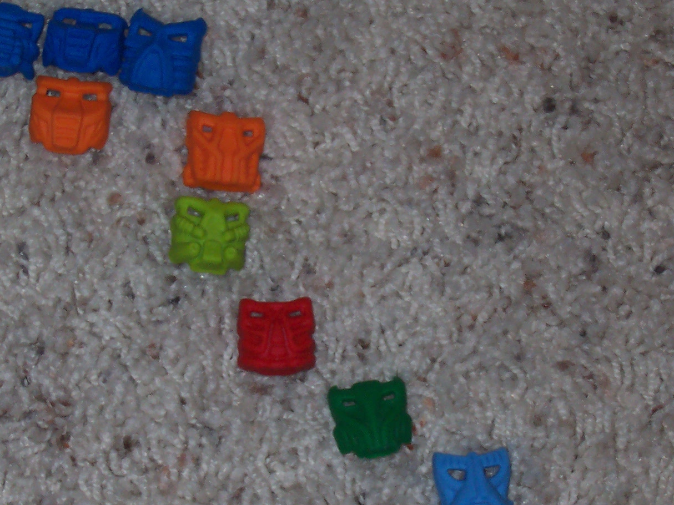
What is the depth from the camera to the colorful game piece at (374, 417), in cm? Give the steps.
Opposite edges: (333, 431), (411, 418)
True span parallel to the image plane ~ 2.3 cm
Span in pixels = sqrt((411 - 333)**2 + (431 - 418)**2) = 79 px
Focal length ~ 3710 px
Distance = focal length * true span / span in pixels = 3710 * 2.3 / 79 = 108.0 cm
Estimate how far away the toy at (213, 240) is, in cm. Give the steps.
Opposite edges: (170, 231), (249, 231)
True span parallel to the image plane ~ 2.4 cm
Span in pixels = 249 - 170 = 79 px
Distance = focal length * true span / span in pixels = 3710 * 2.4 / 79 = 112.7 cm
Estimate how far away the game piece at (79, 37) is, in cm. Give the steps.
Opposite edges: (46, 34), (123, 46)
True span parallel to the image plane ~ 2.4 cm
Span in pixels = sqrt((123 - 46)**2 + (46 - 34)**2) = 78 px
Distance = focal length * true span / span in pixels = 3710 * 2.4 / 78 = 114.2 cm
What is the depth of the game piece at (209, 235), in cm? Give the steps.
Opposite edges: (170, 230), (249, 230)
True span parallel to the image plane ~ 2.4 cm
Span in pixels = 249 - 170 = 79 px
Distance = focal length * true span / span in pixels = 3710 * 2.4 / 79 = 112.7 cm
